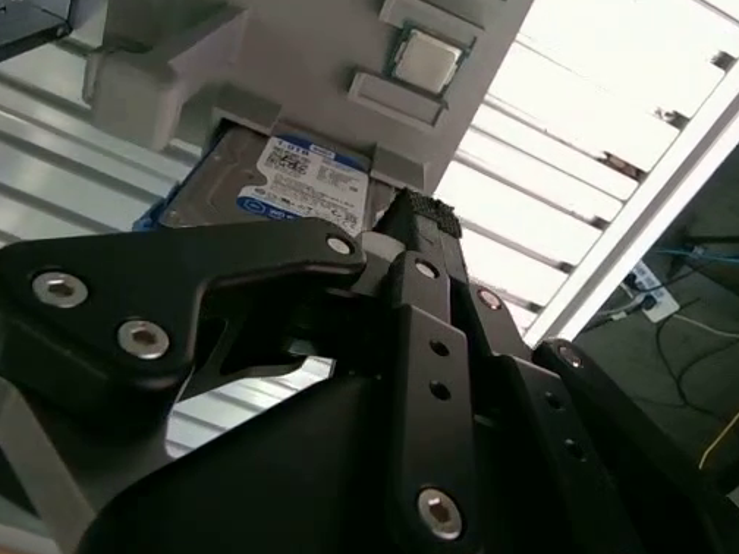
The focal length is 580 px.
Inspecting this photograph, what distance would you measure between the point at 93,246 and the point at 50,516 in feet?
0.118

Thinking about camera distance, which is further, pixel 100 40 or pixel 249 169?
pixel 100 40

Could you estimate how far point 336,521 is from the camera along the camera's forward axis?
69 mm

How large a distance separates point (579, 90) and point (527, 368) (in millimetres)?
286

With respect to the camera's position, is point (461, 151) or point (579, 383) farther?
point (461, 151)

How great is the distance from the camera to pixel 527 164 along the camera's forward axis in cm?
36.9

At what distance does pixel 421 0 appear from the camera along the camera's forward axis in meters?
0.302

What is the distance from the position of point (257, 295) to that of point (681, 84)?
1.087 ft

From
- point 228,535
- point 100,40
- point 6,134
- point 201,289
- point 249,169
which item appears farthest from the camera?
point 6,134

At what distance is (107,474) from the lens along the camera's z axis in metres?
0.069

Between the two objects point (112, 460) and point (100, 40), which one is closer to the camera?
point (112, 460)

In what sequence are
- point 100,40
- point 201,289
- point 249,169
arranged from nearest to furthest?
point 201,289 → point 249,169 → point 100,40

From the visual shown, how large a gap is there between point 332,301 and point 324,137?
26.0 cm

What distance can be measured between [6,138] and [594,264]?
406 mm

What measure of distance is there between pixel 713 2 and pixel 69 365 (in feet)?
1.206

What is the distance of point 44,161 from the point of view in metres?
0.387

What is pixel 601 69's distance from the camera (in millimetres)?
333

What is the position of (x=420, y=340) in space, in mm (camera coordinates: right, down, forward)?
(8, 10, 96)

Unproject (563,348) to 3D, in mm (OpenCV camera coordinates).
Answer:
(42, 15, 124)

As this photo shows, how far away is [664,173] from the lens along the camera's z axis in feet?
1.197

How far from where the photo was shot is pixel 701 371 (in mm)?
1513

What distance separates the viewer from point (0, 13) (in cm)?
28.7

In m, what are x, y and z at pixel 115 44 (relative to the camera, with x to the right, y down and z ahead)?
(-0.149, -0.136, 0.337)
